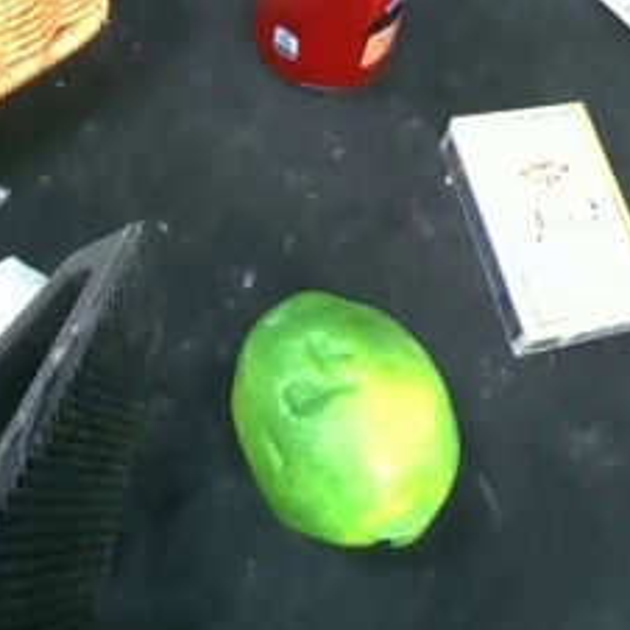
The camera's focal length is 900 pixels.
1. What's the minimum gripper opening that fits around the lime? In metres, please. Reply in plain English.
Around 0.066 m, I'd say.
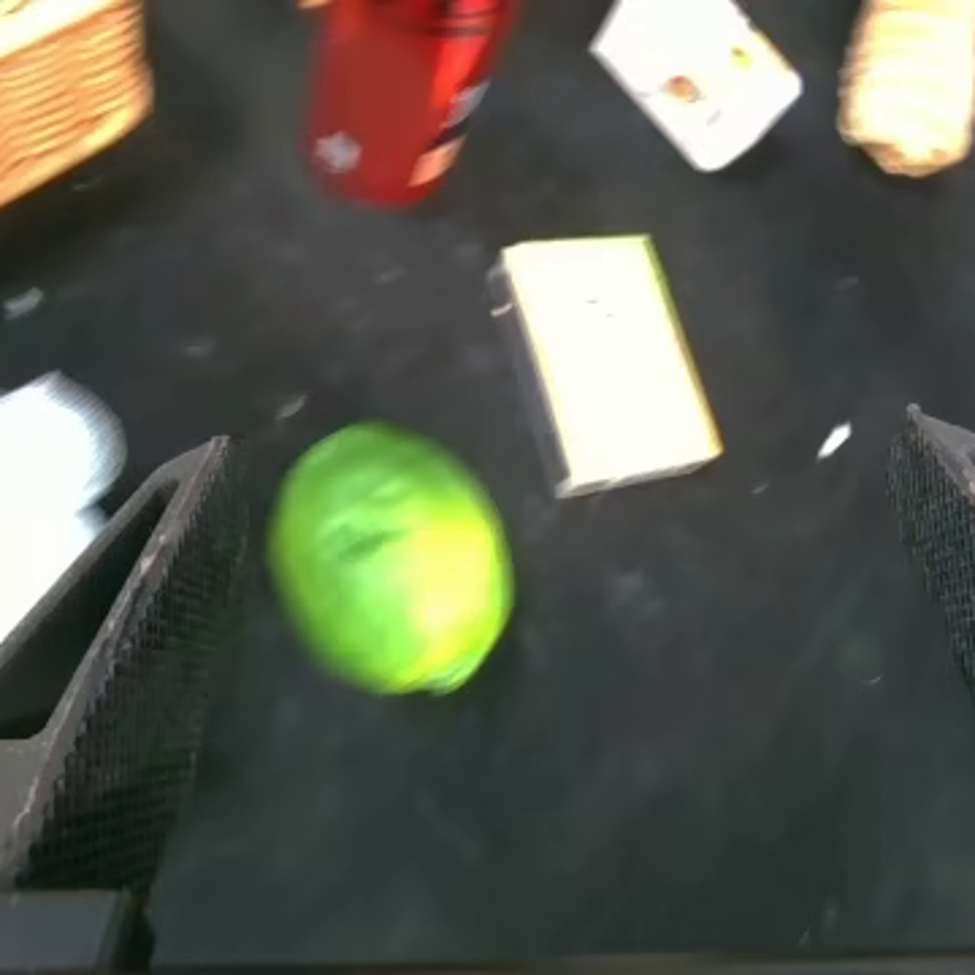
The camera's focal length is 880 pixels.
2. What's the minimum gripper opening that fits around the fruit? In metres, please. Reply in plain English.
Around 0.069 m, I'd say.
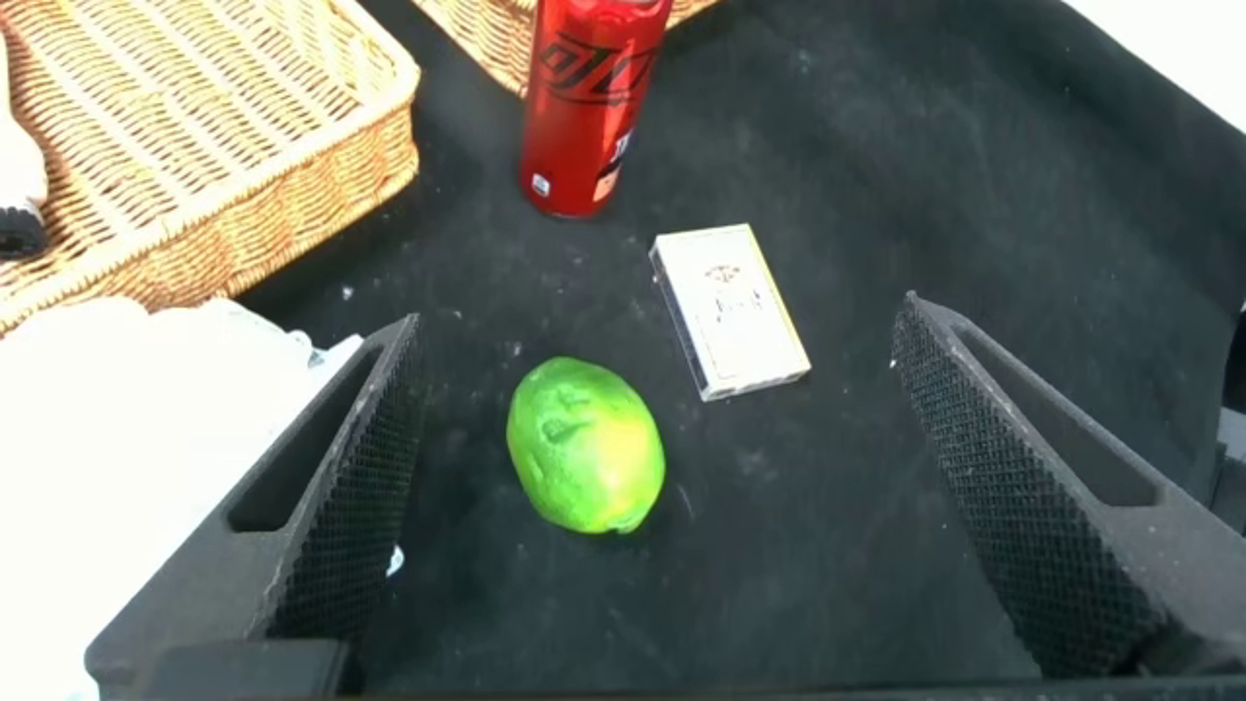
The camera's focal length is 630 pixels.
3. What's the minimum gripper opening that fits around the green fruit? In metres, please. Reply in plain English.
Around 0.065 m, I'd say.
